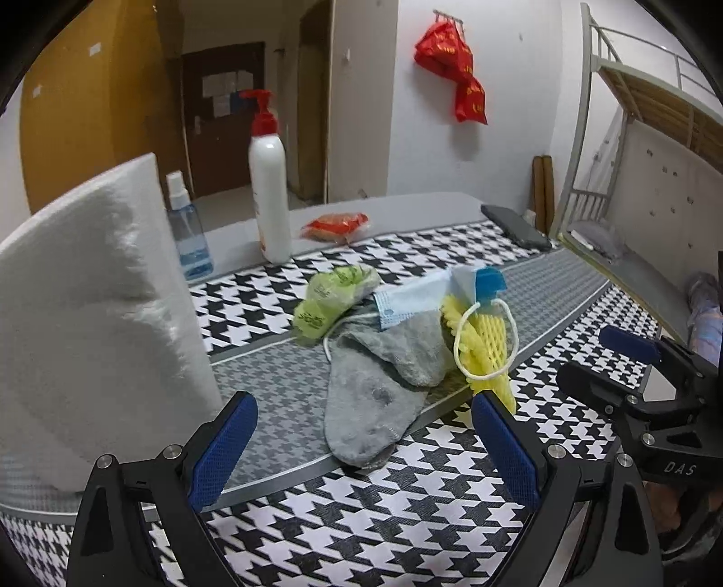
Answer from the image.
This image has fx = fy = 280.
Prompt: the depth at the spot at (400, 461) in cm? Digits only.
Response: 15.1

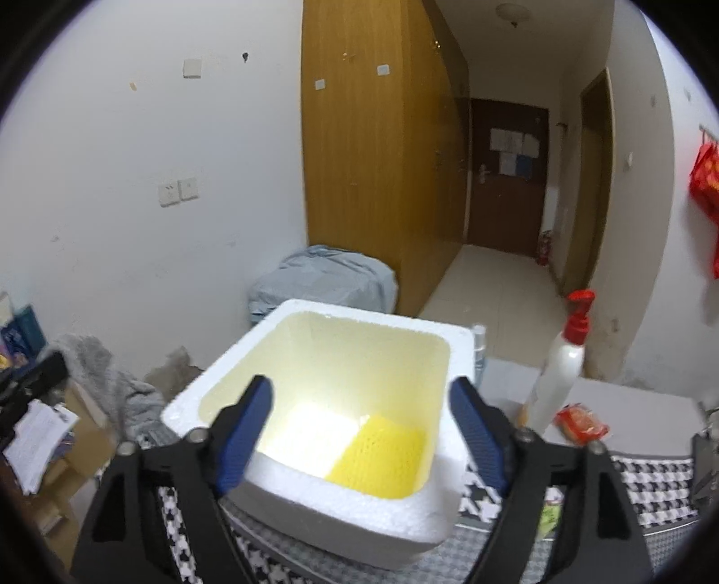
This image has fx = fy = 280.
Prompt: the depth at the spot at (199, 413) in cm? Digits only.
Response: 14.2

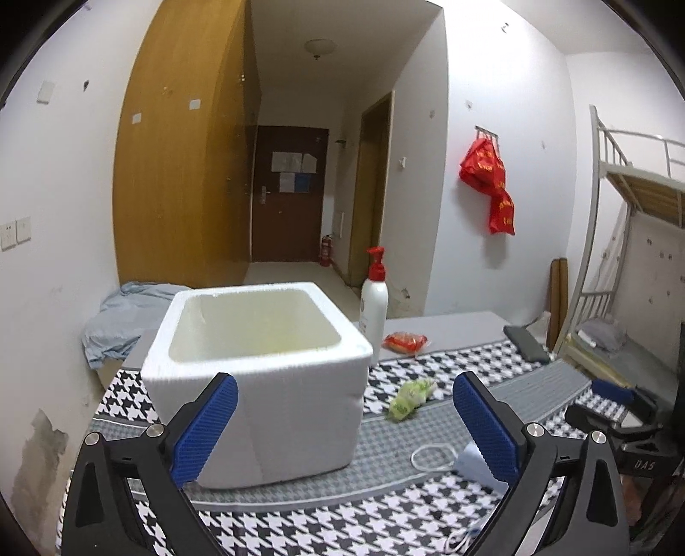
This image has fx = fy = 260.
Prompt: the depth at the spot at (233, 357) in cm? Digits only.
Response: 31.7

